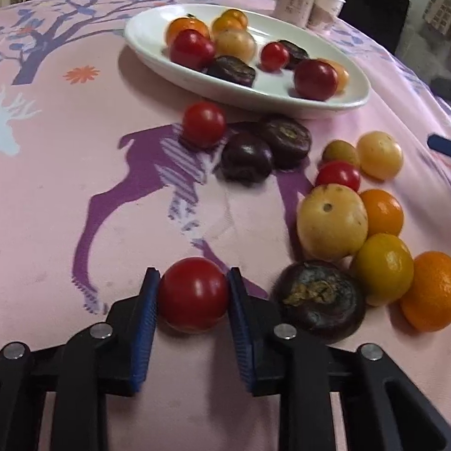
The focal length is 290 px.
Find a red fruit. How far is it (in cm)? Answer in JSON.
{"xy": [194, 294], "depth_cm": 10.2}
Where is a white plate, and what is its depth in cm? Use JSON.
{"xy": [149, 37], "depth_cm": 26.3}
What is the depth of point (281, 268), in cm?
14.4
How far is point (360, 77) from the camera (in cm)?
25.2
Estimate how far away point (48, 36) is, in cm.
29.2
